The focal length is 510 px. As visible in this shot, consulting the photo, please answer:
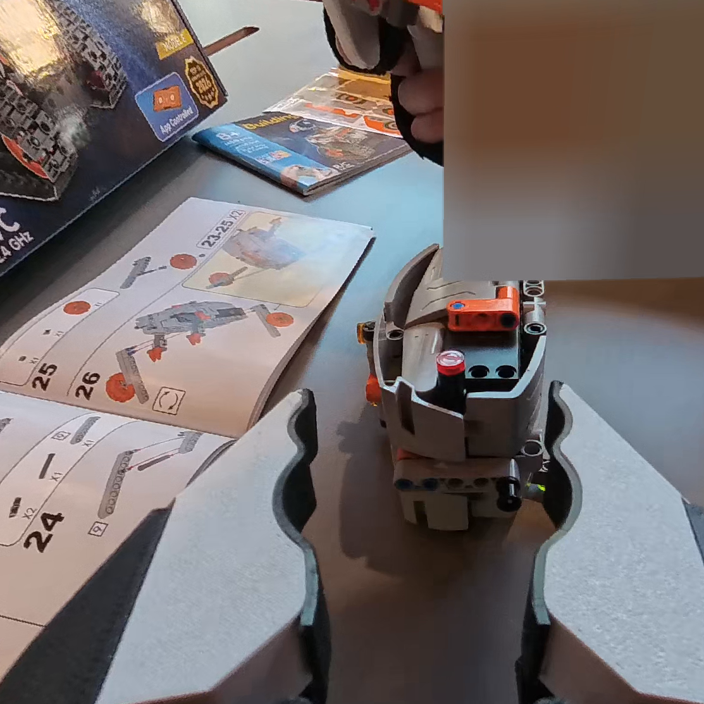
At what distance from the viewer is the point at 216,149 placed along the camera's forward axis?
0.43 metres

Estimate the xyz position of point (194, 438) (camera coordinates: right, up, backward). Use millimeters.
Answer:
(-56, -37, -205)

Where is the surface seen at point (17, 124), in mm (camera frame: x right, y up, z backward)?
(-155, 102, -304)

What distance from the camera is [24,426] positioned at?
20.9cm

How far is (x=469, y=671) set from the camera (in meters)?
0.14

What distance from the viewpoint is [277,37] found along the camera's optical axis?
0.68 metres

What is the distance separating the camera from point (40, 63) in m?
0.32

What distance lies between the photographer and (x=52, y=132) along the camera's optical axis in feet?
1.04

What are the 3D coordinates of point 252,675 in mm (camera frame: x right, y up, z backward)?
(-12, -42, -62)

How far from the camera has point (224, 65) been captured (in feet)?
1.96

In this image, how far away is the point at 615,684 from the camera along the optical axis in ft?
0.17

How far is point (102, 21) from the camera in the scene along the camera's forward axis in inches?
14.31
